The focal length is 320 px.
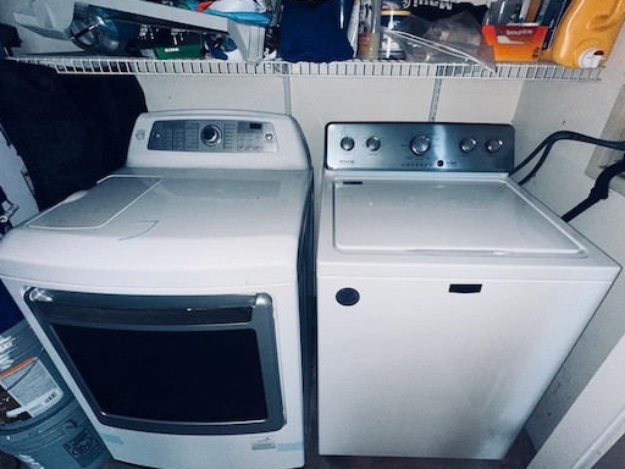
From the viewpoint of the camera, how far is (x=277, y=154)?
1.28m

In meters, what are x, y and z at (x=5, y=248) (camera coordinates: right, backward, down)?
(-0.75, -0.82, 0.03)

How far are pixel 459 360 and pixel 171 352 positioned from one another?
2.76ft

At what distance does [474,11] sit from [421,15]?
21cm

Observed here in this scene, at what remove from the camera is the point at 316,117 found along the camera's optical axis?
1.56 metres

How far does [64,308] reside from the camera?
858 millimetres

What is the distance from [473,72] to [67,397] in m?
1.90

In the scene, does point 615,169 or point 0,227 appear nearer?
point 615,169

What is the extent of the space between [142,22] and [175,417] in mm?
1339

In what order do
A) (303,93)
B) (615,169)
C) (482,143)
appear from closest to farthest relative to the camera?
(615,169), (482,143), (303,93)

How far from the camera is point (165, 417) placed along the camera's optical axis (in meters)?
1.16

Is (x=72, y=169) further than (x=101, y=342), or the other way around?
(x=72, y=169)

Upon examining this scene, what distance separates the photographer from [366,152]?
1284 mm

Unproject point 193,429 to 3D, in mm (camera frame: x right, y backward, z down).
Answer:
(-409, -1175, 669)

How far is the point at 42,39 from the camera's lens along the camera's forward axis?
55.4 inches

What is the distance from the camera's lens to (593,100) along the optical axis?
102 centimetres

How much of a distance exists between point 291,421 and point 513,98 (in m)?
1.65

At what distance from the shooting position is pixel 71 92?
115 cm

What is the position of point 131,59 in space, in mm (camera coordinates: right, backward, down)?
(-590, -1053, -575)

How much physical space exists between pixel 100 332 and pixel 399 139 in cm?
117

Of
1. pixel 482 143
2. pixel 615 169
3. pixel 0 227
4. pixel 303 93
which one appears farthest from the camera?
pixel 303 93

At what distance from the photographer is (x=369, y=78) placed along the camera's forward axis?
145 centimetres

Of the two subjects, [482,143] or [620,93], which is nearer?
[620,93]
